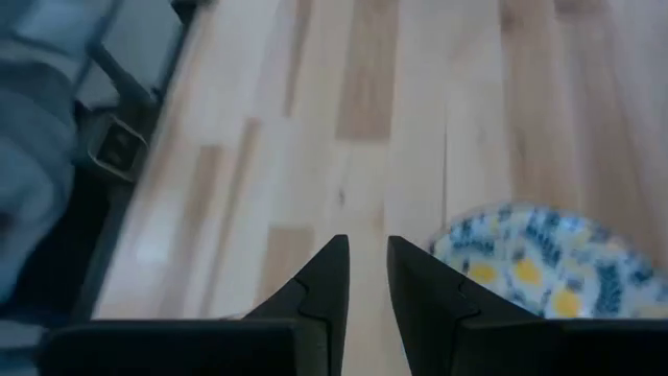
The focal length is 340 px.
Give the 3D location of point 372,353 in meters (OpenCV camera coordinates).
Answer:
(0.024, 0.104, 0.219)

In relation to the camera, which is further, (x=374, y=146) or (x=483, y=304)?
(x=374, y=146)

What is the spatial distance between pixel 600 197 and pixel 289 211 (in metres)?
0.217

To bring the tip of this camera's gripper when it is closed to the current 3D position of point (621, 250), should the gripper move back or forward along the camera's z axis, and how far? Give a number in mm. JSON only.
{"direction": "forward", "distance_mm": 51}

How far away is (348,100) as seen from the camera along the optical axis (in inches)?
11.75

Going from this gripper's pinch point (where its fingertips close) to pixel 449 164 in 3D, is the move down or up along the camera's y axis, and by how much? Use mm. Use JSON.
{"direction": "up", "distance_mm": 39}

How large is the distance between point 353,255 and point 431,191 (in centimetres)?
7.4

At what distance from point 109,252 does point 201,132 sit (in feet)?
0.441

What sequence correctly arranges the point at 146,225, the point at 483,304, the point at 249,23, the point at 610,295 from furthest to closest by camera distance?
the point at 249,23
the point at 146,225
the point at 610,295
the point at 483,304

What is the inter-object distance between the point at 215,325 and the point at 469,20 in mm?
340

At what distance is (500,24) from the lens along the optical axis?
291 mm

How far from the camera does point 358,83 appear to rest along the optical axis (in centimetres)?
30.3

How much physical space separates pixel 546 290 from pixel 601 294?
0.087ft

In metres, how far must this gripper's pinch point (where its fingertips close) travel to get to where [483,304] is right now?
0.049

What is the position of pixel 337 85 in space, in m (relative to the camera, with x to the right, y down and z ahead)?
(0.002, -0.096, 0.308)

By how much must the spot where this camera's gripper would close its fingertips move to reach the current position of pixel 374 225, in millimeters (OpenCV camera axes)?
(18, 6, 142)

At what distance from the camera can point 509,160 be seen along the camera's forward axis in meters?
0.246

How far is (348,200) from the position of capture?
0.263m

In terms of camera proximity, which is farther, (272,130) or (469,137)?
(272,130)

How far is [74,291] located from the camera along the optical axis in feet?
0.950

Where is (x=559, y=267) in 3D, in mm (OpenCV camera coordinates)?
(127, 43, 191)

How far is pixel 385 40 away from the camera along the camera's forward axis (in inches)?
12.37

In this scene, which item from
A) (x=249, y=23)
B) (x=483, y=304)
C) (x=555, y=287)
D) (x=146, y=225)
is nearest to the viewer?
(x=483, y=304)

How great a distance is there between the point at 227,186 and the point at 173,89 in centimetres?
14.3

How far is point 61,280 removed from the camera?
0.297m

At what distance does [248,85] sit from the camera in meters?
0.333

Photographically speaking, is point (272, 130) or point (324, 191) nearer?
point (324, 191)
